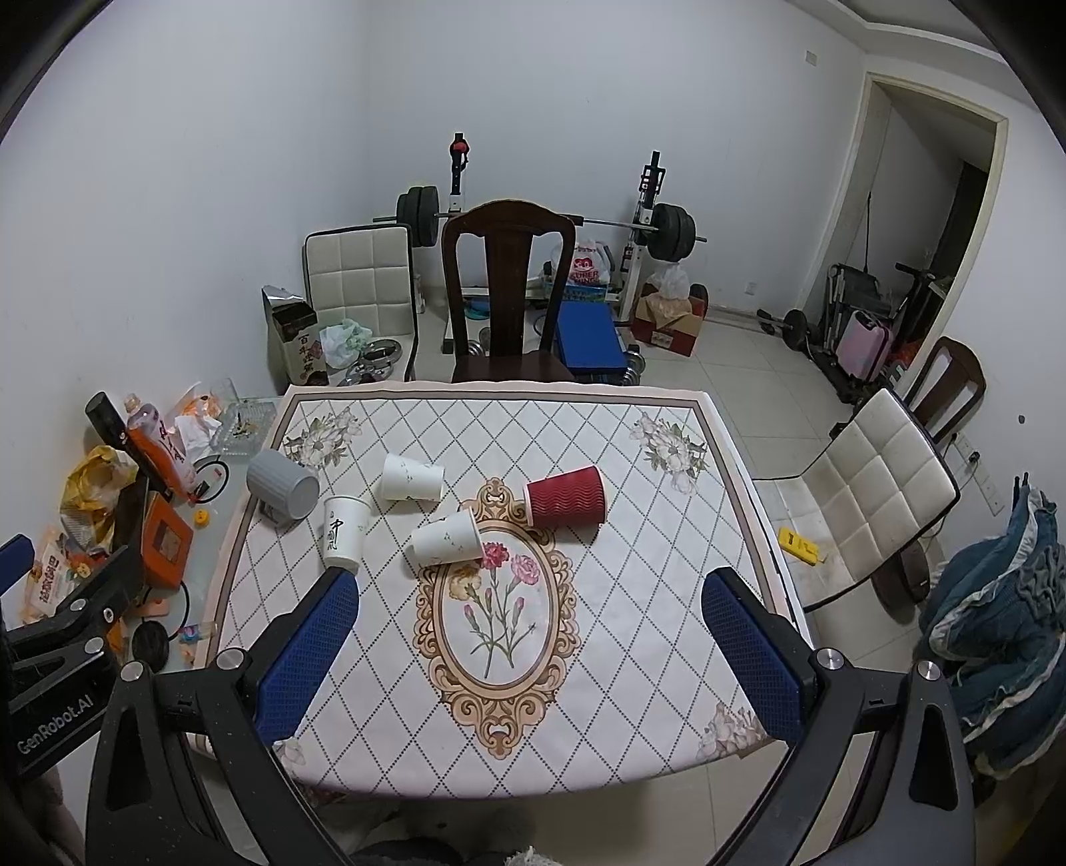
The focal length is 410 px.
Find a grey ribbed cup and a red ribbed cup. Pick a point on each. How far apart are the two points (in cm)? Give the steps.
Grey ribbed cup: at (284, 491), depth ≈ 51.2 cm
Red ribbed cup: at (567, 500), depth ≈ 55.1 cm
Gap in the image plane ≈ 40.2 cm
Depth gap = 55.1 - 51.2 = 3.9 cm
Total distance = √(gap in the image plane² + depth gap²) = √(40.2² + 3.9²) = 40.4 cm
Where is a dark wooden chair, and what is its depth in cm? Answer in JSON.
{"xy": [509, 293], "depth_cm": 125.2}
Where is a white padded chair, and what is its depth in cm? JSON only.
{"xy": [873, 493], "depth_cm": 80.7}
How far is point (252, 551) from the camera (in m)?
0.51
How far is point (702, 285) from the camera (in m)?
2.44
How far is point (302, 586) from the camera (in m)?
0.49
